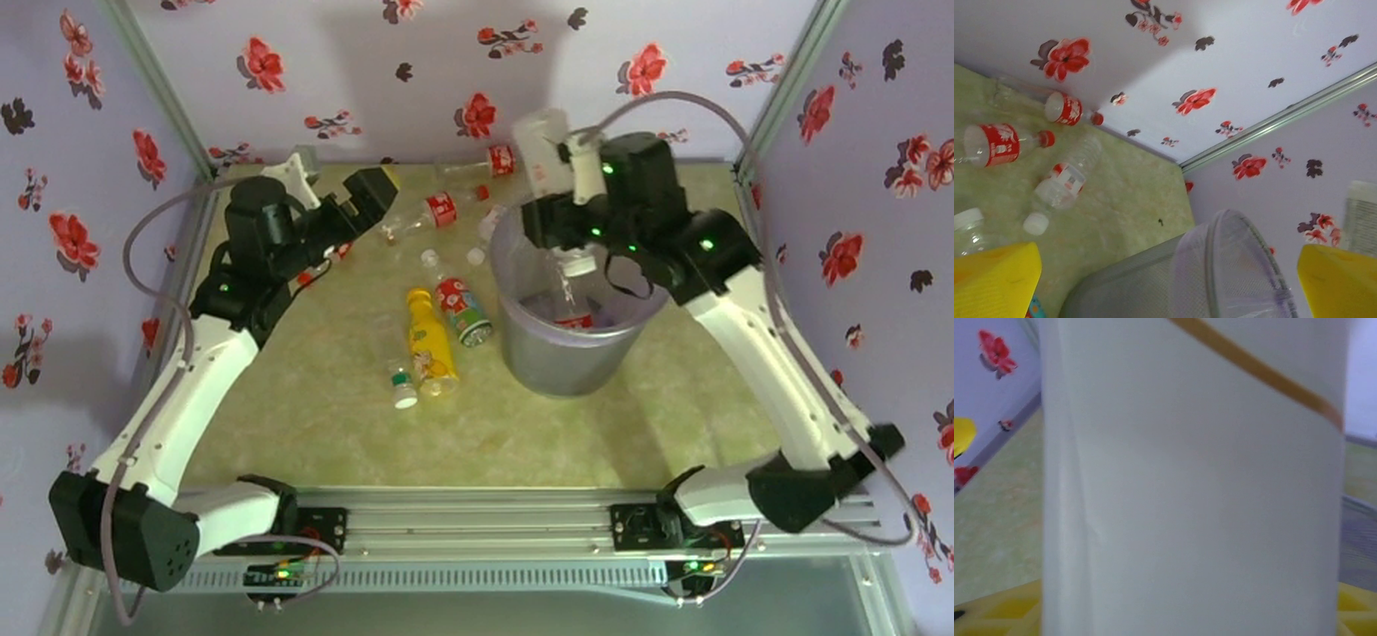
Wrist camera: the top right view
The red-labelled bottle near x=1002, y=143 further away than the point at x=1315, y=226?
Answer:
no
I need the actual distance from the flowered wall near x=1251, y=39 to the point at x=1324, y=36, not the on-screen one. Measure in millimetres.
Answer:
approx. 179 mm
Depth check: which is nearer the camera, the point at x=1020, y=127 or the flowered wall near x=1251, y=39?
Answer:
the point at x=1020, y=127
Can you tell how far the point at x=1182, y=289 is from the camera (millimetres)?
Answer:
approx. 259 mm
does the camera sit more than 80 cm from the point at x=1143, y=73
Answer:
no
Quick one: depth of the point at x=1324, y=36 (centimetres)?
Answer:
approx. 58.4 cm
